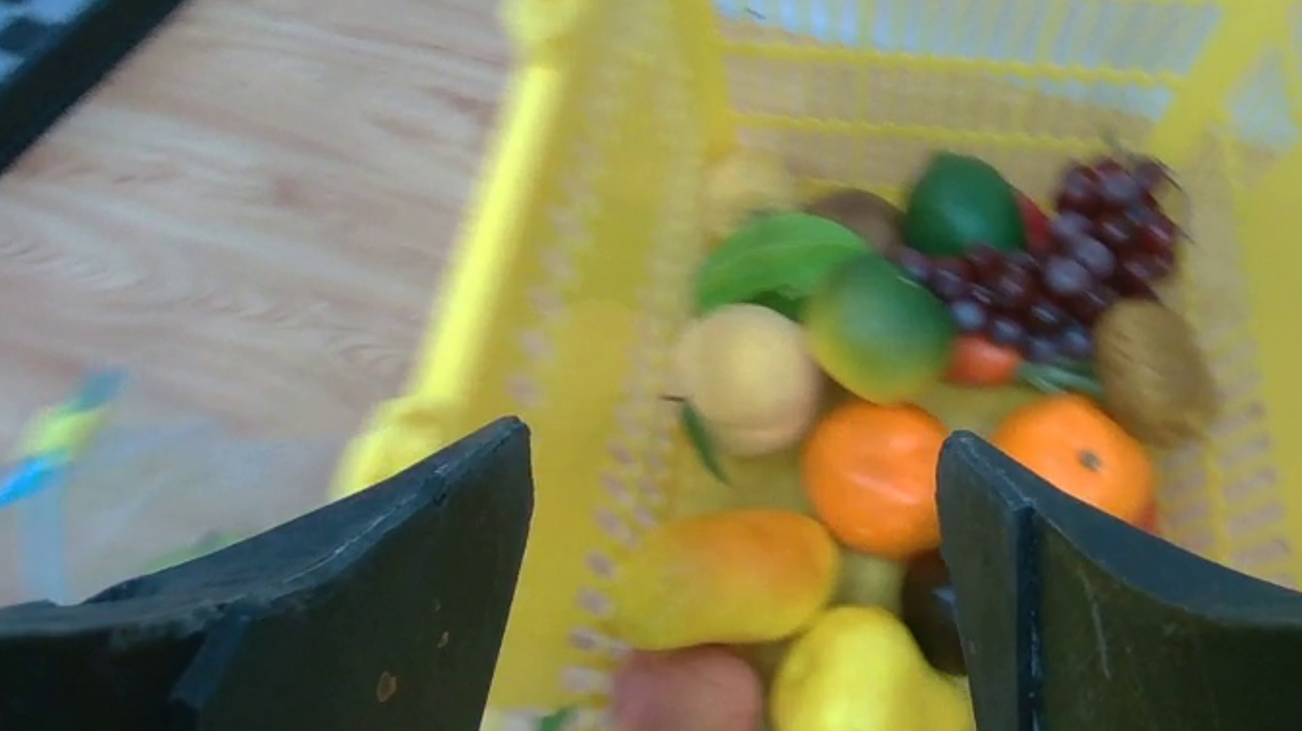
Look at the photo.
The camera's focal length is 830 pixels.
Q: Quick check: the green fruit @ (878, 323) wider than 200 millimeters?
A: no
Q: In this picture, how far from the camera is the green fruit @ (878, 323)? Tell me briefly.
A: Roughly 370 millimeters from the viewpoint.
